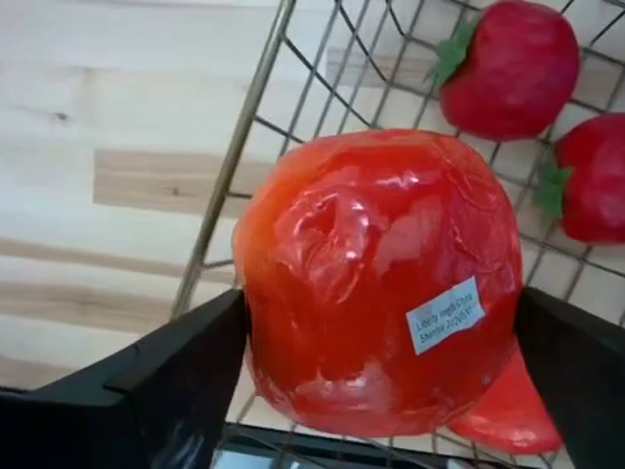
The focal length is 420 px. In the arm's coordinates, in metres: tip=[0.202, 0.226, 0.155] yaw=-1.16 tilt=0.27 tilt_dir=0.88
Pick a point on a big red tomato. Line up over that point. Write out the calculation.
Big red tomato: at (376, 280)
Spot straight below the gripper: (383, 308)
Error right in the image ≈ -0.001 m
Error up in the image ≈ 0.012 m
Image right, in the arm's axes = (cos(yaw), sin(yaw)) = (cos(-1.16), sin(-1.16)) = (0.399, -0.917)
Image up, in the arm's axes = (-sin(yaw), cos(yaw)) = (0.917, 0.399)
Move = error right × image right + error up × image up = -0.001 × (0.399, -0.917) + 0.012 × (0.917, 0.399) = (0.011, 0.006) m
Target = tip + move = (0.202, 0.226) + (0.011, 0.006) = (0.213, 0.232) m
Length of the move = √(0.011² + 0.006²) = 0.013 m
Lined up before the move (within 0.02 m)? 0.013 < 0.02, so yes
